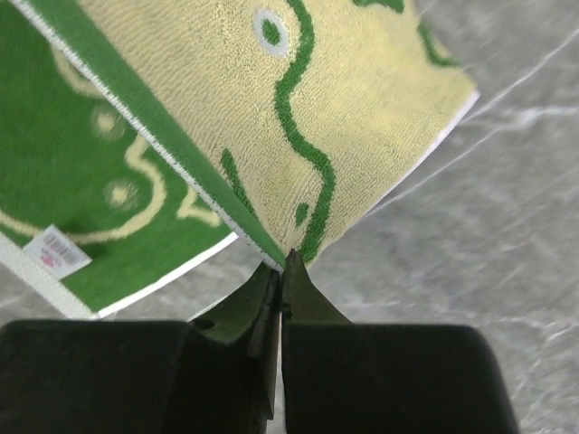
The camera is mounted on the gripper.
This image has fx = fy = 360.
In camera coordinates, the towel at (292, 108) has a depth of 15 cm.
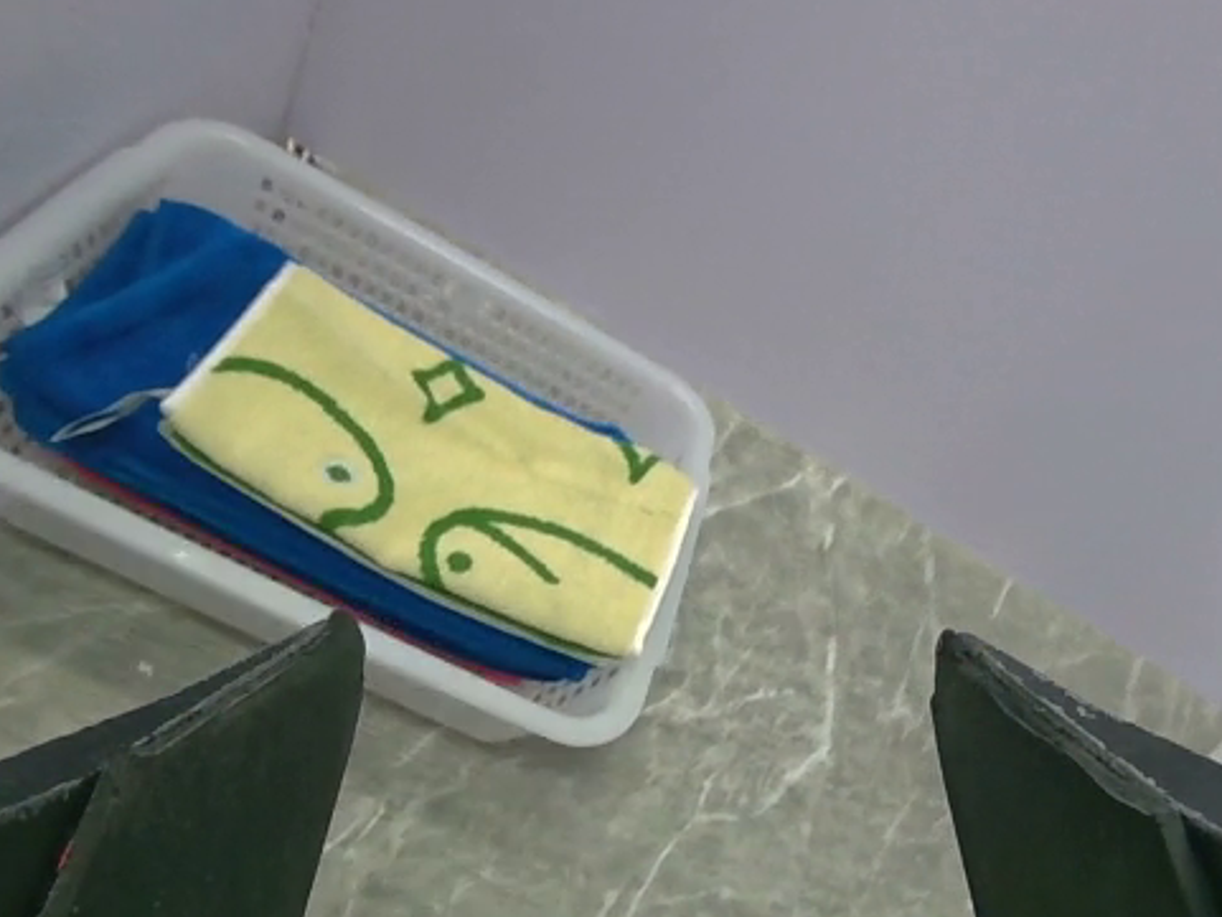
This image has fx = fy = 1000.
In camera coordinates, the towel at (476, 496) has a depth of 50 cm.
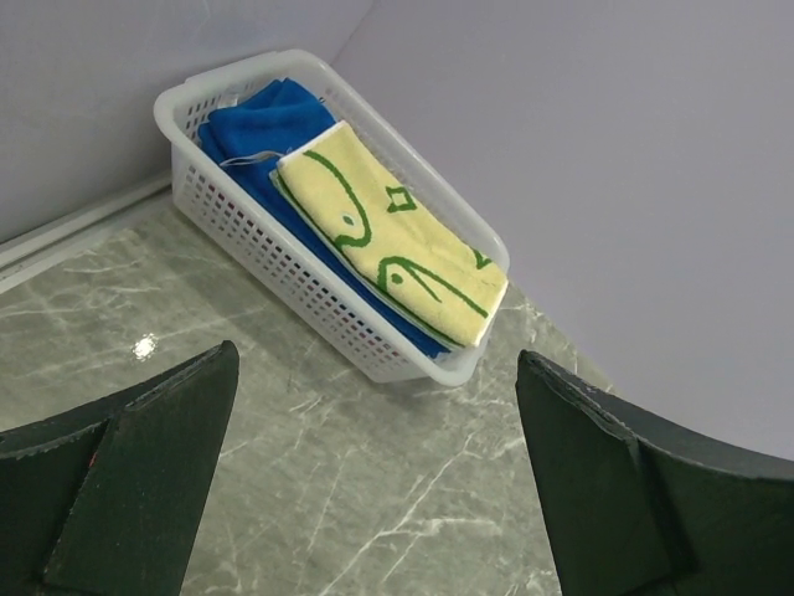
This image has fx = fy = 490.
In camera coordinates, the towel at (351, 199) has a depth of 46 cm.
